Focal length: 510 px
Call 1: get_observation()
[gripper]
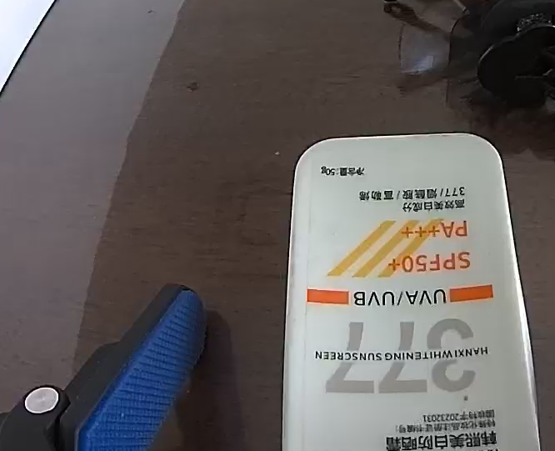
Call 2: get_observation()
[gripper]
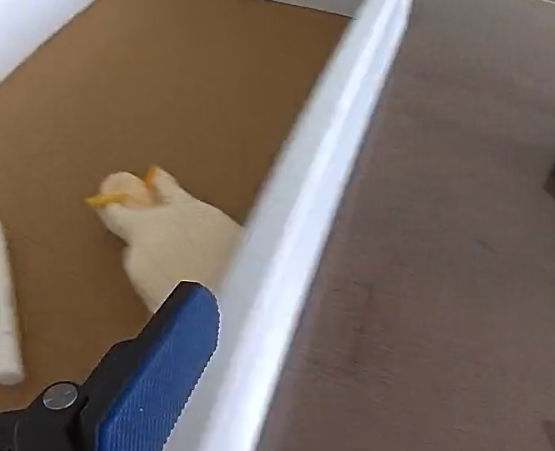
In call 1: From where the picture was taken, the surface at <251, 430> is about 11 cm away.
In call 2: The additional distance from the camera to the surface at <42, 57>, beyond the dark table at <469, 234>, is 9 cm.
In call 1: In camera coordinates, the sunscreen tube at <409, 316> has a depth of 10 cm.
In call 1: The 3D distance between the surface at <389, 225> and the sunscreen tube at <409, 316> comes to 2 cm.
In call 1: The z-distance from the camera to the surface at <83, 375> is 9 cm.
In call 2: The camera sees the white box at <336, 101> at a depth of 22 cm.
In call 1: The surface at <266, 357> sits 12 cm from the camera.
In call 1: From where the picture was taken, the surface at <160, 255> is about 14 cm away.
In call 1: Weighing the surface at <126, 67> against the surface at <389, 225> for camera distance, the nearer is the surface at <389, 225>.
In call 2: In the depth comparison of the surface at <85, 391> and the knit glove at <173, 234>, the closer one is the surface at <85, 391>.
